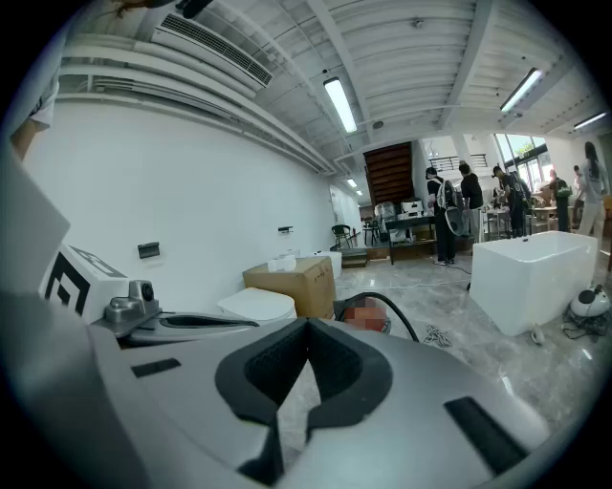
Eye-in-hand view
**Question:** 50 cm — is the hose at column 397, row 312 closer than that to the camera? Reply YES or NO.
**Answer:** NO

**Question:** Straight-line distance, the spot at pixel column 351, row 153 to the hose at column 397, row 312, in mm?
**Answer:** 3466

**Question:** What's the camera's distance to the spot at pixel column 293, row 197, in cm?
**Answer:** 267.1

